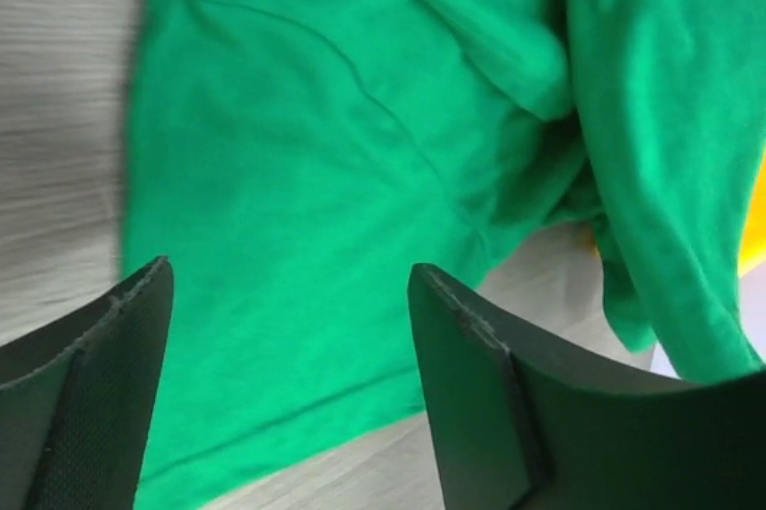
[request] What's the spacing between the jaw tips and the green cloth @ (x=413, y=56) in inches? Number only.
[reply] 4.4
